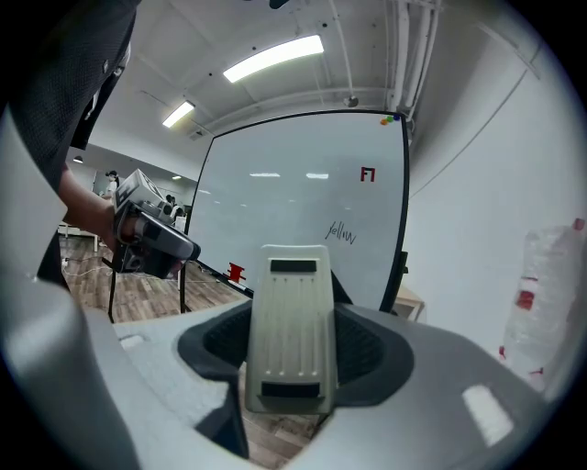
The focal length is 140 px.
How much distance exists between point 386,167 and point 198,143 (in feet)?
17.474

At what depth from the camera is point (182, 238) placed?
15.5 cm

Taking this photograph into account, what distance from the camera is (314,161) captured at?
55.7 cm

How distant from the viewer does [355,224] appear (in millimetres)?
471

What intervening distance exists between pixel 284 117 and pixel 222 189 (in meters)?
0.565

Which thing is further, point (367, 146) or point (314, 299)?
point (367, 146)

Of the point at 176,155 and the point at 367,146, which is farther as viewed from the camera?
the point at 176,155

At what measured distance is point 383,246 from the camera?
425 mm

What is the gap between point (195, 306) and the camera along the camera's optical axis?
1.598 meters

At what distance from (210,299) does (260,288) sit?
8.032 ft

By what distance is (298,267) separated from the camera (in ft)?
0.308

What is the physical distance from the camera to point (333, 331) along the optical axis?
7.1 cm

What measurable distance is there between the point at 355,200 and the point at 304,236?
0.235 m

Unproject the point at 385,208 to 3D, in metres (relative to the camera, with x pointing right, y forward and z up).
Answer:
(0.325, 0.433, 0.086)

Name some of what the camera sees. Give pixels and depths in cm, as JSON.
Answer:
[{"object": "scribble", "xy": [342, 232], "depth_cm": 48.7}, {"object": "eraser", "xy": [293, 330], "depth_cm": 7.1}]

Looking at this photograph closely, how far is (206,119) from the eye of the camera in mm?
2757

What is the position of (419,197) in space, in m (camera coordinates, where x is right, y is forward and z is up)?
(2.034, 1.743, 0.571)

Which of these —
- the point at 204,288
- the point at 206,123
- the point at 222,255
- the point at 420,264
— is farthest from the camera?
the point at 206,123
